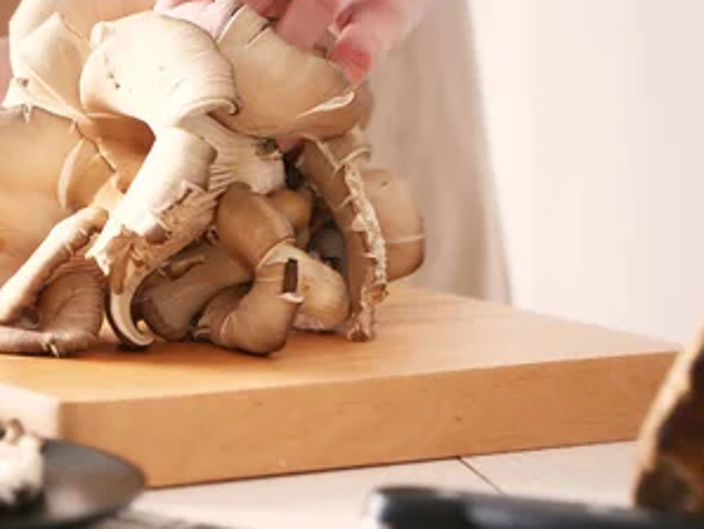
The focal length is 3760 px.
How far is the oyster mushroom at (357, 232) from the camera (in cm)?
151.3
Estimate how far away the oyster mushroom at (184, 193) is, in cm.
144.8
